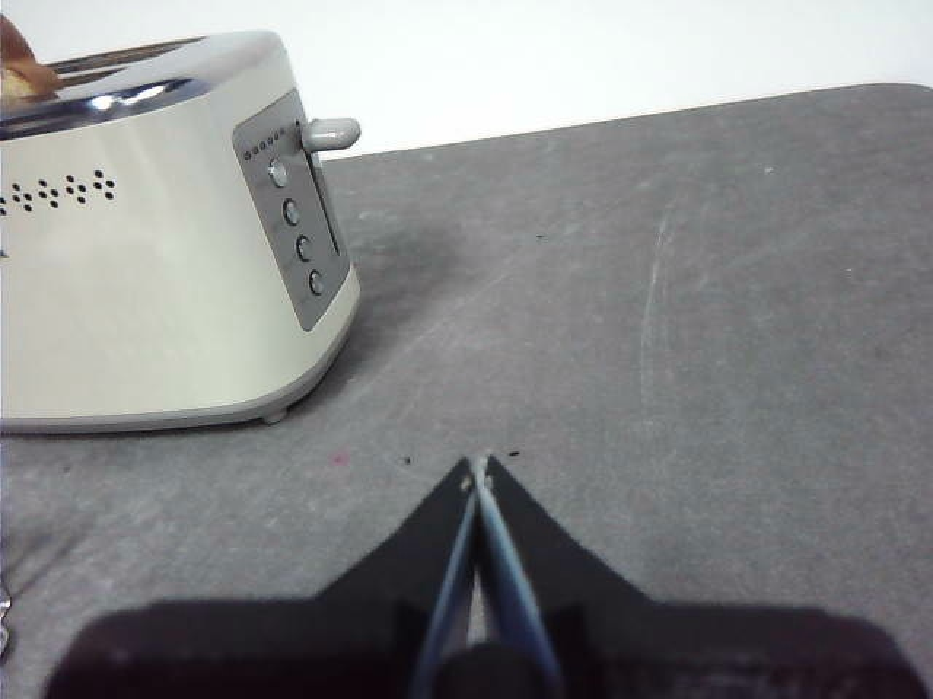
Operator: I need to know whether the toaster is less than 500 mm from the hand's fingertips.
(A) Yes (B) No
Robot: A
